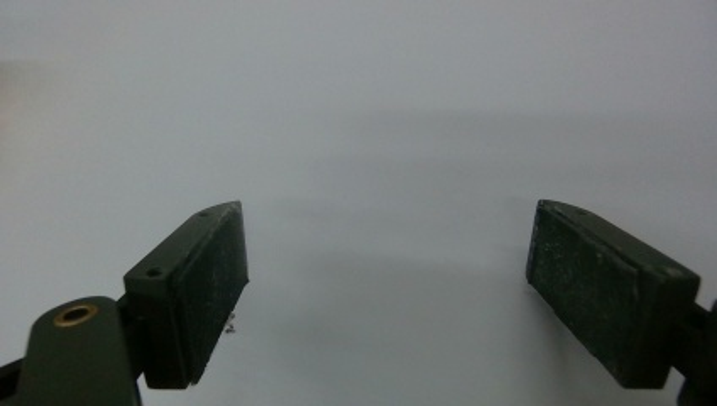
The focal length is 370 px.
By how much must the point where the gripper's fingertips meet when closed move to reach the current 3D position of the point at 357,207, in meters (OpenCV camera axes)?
(-0.009, -0.005, 0.023)

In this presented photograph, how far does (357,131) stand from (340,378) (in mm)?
89

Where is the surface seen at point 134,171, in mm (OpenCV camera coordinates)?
(-100, -14, 163)

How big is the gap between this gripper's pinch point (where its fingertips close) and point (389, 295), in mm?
24

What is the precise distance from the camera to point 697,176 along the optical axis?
0.115 metres

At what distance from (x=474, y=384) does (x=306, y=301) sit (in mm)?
56

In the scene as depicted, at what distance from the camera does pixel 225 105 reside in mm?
172

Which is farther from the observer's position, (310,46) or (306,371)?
(310,46)

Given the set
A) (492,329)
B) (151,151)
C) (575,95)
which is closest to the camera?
(492,329)

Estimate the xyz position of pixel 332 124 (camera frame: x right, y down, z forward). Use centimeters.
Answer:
(-1.0, -3.2, 15.1)

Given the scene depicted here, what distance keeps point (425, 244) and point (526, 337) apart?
1.59 inches

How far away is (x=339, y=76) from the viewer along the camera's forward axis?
163 mm

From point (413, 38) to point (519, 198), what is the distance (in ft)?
0.292

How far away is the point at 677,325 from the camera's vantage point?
2.52 inches

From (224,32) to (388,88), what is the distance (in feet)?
0.347

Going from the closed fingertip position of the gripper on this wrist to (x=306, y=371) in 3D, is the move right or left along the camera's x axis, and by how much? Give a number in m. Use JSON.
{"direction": "left", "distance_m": 0.025}

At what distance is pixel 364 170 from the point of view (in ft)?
0.458

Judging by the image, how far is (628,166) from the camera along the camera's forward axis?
120 mm

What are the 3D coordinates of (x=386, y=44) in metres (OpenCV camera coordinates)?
(0.013, -0.071, 0.166)

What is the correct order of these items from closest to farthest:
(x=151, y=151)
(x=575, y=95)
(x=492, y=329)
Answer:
(x=492, y=329) → (x=575, y=95) → (x=151, y=151)

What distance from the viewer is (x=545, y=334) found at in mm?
104

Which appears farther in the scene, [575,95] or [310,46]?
[310,46]

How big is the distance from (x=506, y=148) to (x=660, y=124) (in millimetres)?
50

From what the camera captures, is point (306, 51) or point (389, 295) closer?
point (389, 295)

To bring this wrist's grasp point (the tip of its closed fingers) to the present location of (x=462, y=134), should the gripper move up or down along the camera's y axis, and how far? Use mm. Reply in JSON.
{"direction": "up", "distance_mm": 32}

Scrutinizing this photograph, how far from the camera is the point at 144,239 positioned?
146 millimetres

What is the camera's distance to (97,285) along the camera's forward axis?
0.462 feet
